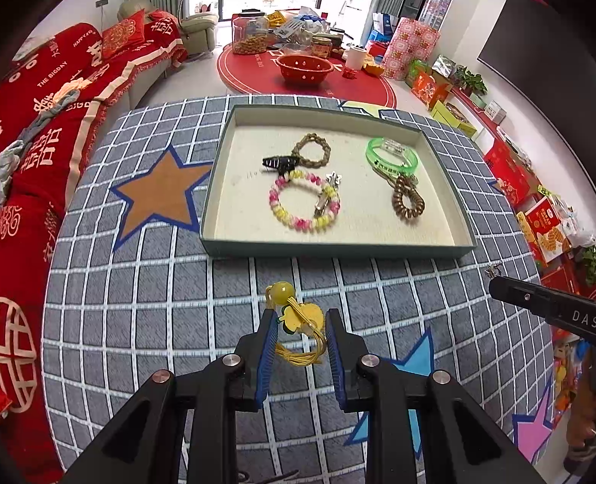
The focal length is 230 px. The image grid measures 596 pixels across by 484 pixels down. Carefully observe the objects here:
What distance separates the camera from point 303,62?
63.1cm

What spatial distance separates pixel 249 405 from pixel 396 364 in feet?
0.548

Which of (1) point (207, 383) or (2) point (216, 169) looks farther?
(2) point (216, 169)

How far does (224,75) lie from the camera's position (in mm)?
629

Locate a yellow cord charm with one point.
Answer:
[303, 319]

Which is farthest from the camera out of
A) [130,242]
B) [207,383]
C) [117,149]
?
[117,149]

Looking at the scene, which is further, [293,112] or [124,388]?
[293,112]

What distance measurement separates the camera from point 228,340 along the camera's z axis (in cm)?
17.4

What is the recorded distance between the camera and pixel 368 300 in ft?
0.669

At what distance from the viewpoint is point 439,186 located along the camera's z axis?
281 millimetres

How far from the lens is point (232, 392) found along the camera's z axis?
6.2 cm

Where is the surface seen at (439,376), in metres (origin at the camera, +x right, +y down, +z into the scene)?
(0.048, 0.045, 0.059)

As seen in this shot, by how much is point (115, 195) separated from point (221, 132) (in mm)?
166

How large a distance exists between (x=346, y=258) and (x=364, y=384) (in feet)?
0.524

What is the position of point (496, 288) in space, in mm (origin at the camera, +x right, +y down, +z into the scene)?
(158, 34, 134)

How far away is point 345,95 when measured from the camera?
620 mm

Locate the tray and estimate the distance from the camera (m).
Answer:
(456,208), 0.250 m

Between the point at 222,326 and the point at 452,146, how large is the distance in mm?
494

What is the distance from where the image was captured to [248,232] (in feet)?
0.720
